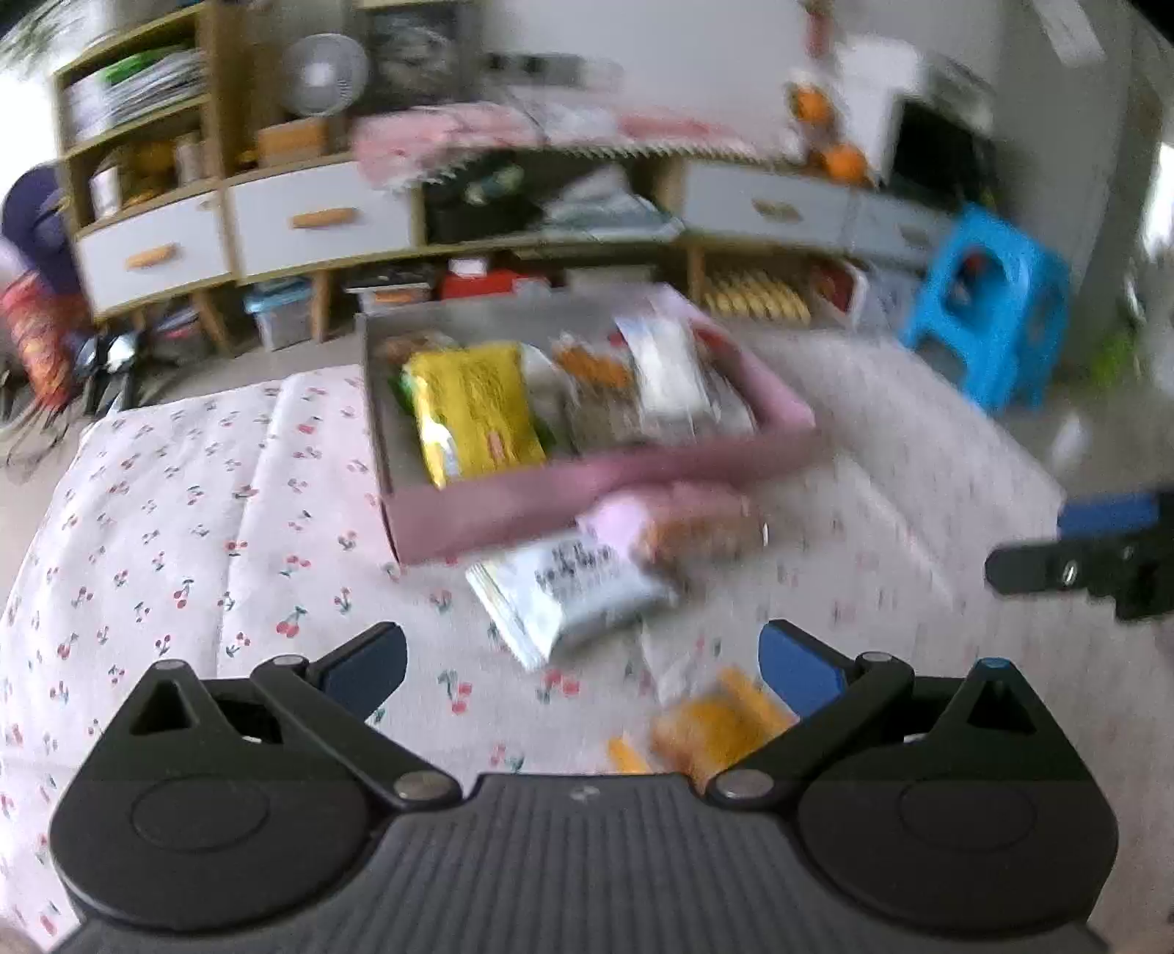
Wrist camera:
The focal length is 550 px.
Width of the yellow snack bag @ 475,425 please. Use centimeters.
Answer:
5.4 centimeters
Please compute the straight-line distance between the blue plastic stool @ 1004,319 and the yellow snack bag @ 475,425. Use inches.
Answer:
51.8 inches
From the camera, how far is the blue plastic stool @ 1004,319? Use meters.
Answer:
0.947 meters
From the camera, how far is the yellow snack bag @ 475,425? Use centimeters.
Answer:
24.6 centimeters
